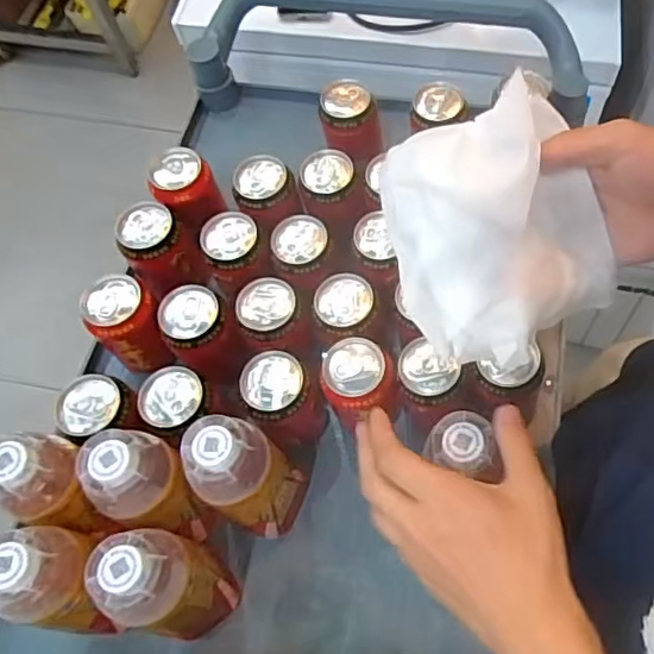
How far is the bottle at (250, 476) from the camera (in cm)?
55.0
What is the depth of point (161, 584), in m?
0.478
